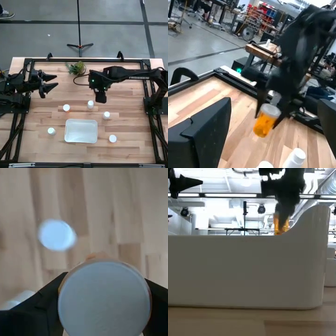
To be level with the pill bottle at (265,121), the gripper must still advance 20.2 cm.
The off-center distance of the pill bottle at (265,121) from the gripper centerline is 0.3 cm to the left.
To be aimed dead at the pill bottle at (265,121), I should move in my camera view down.
